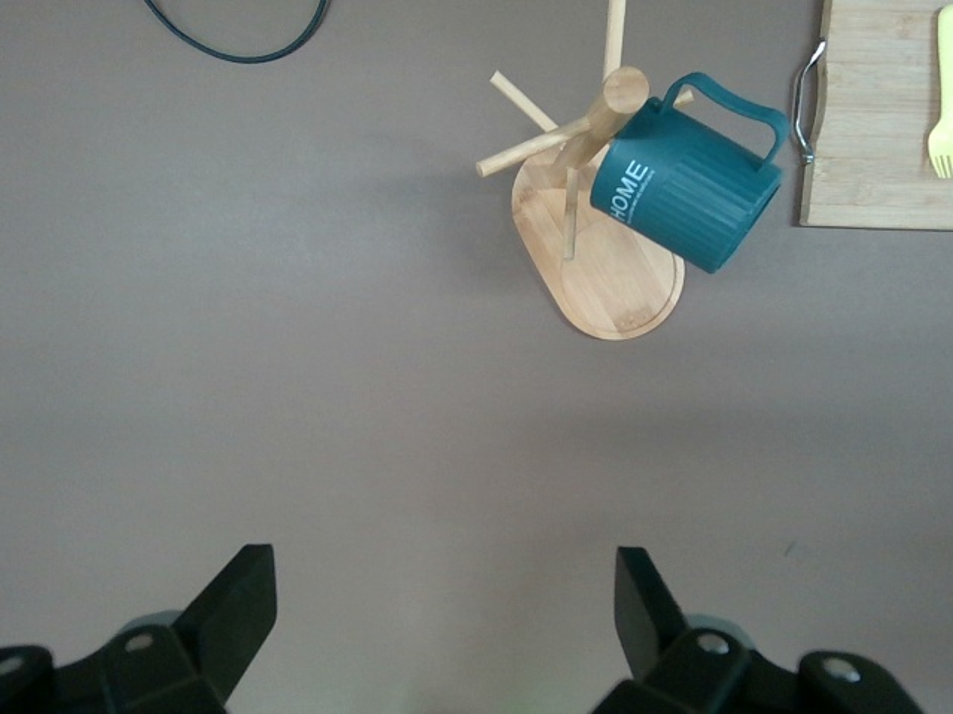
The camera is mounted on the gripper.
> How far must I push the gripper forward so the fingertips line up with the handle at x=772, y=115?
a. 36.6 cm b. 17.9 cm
b. 17.9 cm
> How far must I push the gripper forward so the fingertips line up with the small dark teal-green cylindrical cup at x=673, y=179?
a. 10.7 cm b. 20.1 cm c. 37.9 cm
b. 20.1 cm
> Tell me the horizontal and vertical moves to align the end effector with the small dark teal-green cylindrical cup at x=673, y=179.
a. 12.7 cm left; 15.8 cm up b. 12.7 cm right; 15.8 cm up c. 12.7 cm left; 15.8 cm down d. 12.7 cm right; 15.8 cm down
b. 12.7 cm right; 15.8 cm up
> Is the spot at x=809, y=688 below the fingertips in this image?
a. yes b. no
a. yes
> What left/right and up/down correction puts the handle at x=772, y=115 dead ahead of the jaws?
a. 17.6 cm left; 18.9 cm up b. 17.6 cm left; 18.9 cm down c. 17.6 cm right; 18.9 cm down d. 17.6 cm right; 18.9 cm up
d. 17.6 cm right; 18.9 cm up
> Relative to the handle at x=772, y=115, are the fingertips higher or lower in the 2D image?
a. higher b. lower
b. lower
